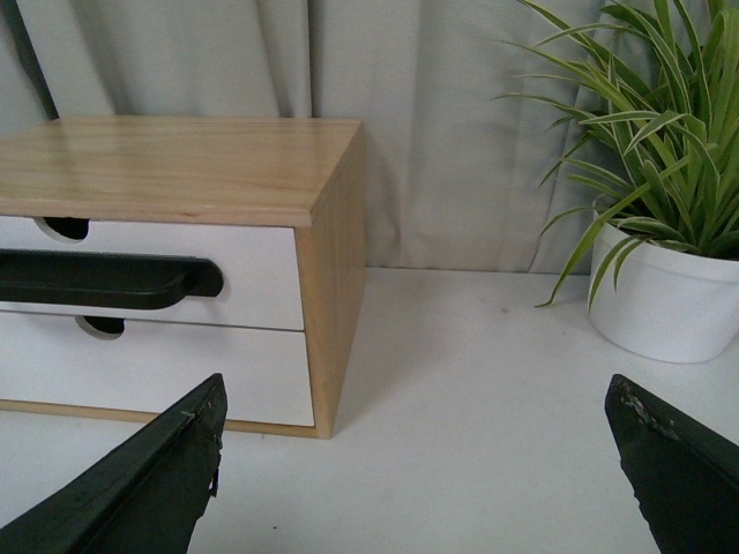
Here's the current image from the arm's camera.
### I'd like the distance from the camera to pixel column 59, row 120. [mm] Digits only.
515

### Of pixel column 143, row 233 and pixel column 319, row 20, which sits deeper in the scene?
pixel column 319, row 20

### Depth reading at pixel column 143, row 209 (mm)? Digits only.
288

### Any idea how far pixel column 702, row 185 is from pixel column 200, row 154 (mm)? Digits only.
447

